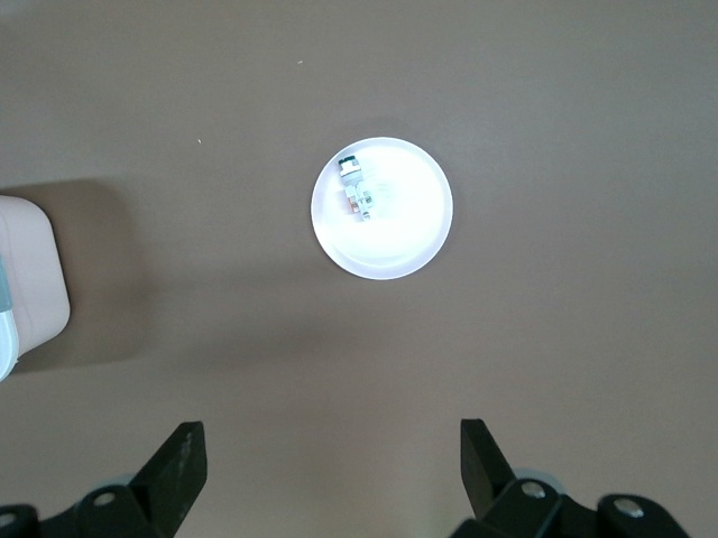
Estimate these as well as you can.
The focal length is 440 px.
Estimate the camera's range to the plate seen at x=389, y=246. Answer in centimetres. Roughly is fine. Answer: The camera is 59 cm from the plate seen at x=389, y=246.
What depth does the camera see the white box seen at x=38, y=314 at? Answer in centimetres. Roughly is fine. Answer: It's 53 cm away.
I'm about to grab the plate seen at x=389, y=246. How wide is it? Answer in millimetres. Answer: Just about 186 mm.
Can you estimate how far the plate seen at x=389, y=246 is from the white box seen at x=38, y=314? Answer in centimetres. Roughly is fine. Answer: Around 45 cm.
